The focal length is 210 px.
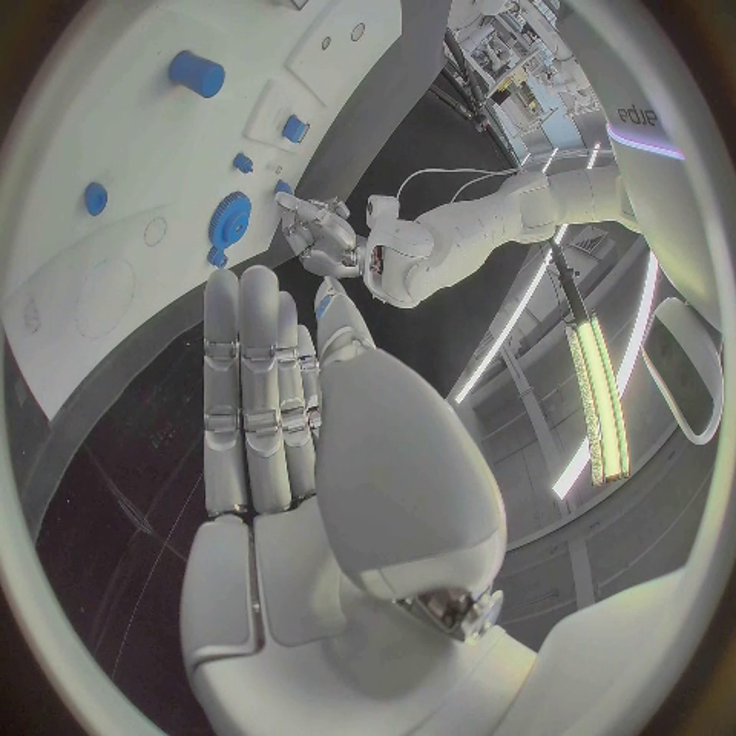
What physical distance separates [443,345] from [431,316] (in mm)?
183

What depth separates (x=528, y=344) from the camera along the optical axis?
8.500 feet

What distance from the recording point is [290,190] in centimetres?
26.1

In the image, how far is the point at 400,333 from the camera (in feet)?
4.197

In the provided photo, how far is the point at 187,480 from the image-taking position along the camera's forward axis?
532mm

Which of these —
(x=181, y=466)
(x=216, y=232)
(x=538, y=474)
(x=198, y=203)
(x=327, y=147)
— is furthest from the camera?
(x=538, y=474)

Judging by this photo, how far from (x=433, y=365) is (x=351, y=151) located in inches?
45.46

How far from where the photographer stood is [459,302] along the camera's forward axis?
4.038 ft

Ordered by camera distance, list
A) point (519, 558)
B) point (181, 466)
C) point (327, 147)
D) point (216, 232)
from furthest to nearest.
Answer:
point (519, 558) → point (181, 466) → point (327, 147) → point (216, 232)

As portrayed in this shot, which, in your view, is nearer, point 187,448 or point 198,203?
point 198,203

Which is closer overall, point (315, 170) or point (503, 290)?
point (315, 170)

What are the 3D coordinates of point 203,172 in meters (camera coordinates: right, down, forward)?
(-0.144, -0.143, 0.124)

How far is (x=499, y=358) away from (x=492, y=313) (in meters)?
1.765

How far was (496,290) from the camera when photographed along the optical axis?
3.987 feet

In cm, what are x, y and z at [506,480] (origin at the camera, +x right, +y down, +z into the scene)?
(195.1, 121.3, 220.5)

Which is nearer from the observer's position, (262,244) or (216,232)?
(216,232)

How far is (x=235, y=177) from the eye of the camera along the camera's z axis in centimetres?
16.7

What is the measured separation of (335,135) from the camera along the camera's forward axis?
276 mm

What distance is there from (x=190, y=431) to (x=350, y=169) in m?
0.877

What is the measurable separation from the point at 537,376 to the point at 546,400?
1.196 feet

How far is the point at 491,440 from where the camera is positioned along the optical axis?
256.9 centimetres

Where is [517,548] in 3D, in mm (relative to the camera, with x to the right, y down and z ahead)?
(1207, 1115, 1085)

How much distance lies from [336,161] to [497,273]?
1295mm
